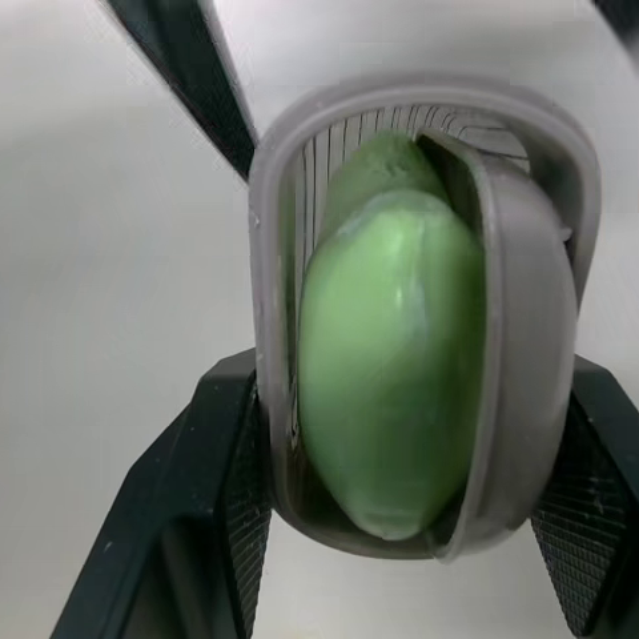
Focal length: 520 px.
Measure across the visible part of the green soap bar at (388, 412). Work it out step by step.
True span: about 4.4 cm
Opposite edges: (385, 538), (396, 192)
Apparent span = sqrt((396 - 385)^2 + (538 - 192)^2) = 346 px
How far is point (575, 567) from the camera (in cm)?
6.5
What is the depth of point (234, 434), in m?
0.061
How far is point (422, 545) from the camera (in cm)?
7.0
